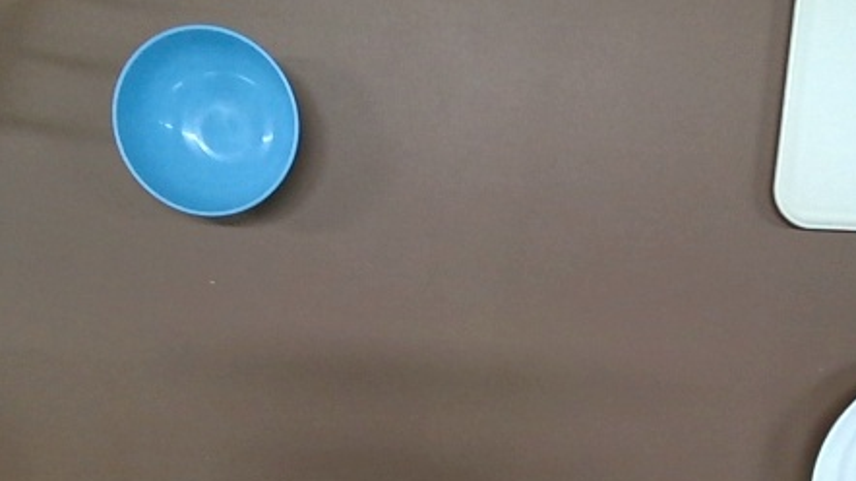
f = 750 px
To place the blue bowl seen at (206, 115) at the horizontal centre of the image, should we move it left or right?
A. right B. left
A
Is the blue bowl seen at (206, 115) more than 57 millimetres wide from edge to edge?
A. Yes B. No
A
